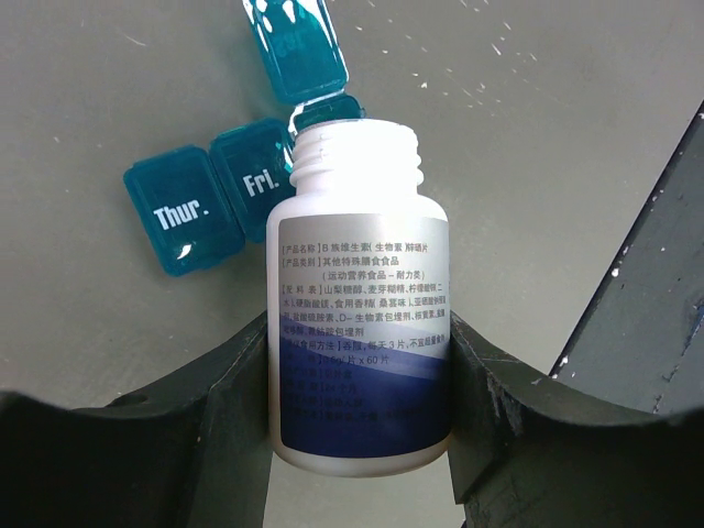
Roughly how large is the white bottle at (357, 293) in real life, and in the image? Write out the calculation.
Actual size ≈ 8.3 cm
Opposite edges: (355, 120), (361, 475)
Size in the image = √((361 − 355)² + (475 − 120)²) = 355 px
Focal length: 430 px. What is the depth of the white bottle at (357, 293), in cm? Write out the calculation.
Distance = focal length × actual size ÷ size in the image = 430 × 8.3 ÷ 355 = 10.1 cm
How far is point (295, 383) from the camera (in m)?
0.10
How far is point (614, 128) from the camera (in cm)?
21.9
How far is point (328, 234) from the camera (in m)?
0.10
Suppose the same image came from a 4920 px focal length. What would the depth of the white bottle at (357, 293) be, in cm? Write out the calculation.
Distance = focal length × actual size ÷ size in the image = 4920 × 8.3 ÷ 355 = 115.0 cm
